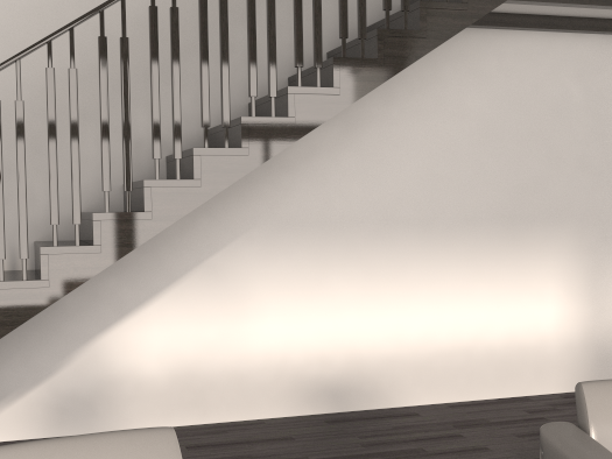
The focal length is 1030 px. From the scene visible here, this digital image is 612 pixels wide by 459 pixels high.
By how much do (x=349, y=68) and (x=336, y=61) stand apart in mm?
89

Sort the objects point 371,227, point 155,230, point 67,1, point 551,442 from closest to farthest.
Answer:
point 551,442, point 155,230, point 67,1, point 371,227

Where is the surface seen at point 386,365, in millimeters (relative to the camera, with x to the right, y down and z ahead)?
(566, 955, 7220)

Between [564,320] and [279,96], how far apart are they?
9.67 feet

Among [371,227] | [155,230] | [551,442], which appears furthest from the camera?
[371,227]

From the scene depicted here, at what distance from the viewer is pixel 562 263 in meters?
7.59

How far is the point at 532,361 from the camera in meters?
7.54

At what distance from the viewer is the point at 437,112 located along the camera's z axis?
23.9 feet

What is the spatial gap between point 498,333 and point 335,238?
144 cm

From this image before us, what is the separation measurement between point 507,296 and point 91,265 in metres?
3.20

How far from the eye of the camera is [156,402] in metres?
6.78

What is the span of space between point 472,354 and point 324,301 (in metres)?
1.20

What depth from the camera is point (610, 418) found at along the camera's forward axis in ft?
13.0

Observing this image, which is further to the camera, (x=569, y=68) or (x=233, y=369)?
(x=569, y=68)

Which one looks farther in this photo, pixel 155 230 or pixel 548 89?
pixel 548 89

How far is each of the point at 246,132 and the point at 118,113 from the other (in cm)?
118

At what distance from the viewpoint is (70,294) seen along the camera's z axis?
21.7ft

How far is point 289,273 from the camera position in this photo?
23.0 feet

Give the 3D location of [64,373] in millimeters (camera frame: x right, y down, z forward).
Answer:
(-1518, 910, 6620)

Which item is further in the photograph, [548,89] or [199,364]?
[548,89]

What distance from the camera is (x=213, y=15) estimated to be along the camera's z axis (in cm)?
684

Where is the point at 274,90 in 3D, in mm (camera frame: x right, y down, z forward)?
(-177, -795, 5944)

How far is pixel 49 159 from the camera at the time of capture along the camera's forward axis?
561 centimetres
